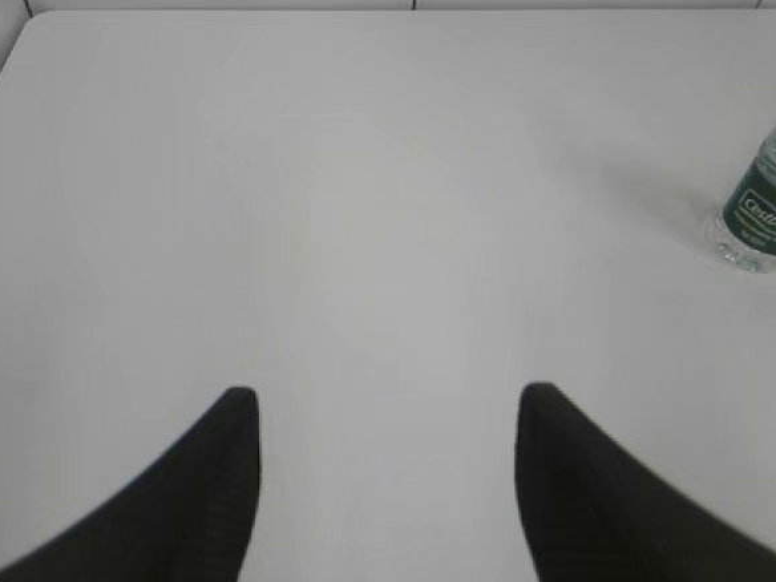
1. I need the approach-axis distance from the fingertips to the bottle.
approximately 30.7 cm
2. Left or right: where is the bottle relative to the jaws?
right
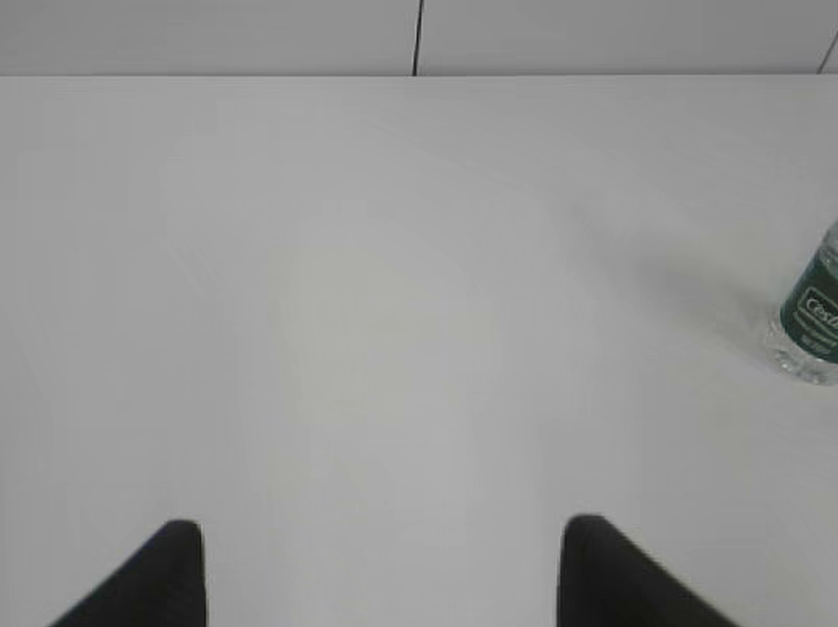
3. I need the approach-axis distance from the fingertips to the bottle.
approximately 30.8 cm
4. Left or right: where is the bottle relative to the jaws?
right
